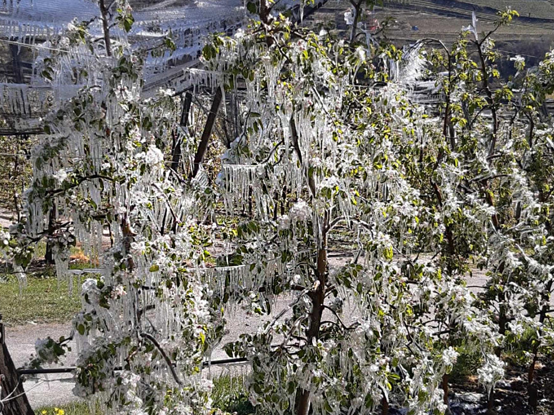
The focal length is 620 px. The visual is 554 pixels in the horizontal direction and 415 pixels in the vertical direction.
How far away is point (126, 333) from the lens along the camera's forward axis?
7.37 ft

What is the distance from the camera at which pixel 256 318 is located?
7200 mm

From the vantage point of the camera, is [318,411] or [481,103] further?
[481,103]

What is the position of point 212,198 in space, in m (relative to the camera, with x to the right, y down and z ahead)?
(-0.27, -0.04, 2.60)

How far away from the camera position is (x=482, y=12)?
31.3ft

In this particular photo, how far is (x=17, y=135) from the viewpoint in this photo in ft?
15.3

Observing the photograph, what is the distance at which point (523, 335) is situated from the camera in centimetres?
477

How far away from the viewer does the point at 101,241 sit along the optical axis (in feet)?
7.62

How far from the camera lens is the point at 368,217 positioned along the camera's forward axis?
2586 millimetres

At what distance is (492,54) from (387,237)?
115 inches

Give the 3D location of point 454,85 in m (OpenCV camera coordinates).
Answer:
(1.29, -0.89, 4.51)

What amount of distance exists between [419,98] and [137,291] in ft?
12.0

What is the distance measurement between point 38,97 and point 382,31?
2.98 m

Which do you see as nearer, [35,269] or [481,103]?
[481,103]

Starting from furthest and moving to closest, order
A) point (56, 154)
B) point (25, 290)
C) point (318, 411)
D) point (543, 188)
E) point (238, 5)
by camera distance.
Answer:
point (25, 290), point (543, 188), point (238, 5), point (318, 411), point (56, 154)

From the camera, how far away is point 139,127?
93.1 inches

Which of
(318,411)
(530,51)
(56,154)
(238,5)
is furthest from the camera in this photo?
(530,51)

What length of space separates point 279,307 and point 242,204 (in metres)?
4.71

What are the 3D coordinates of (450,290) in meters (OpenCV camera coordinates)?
(0.78, 0.38, 2.79)

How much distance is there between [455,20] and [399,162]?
8557 mm

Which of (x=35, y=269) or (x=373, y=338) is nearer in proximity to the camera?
(x=373, y=338)

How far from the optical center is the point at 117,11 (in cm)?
252

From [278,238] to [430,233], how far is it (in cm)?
122
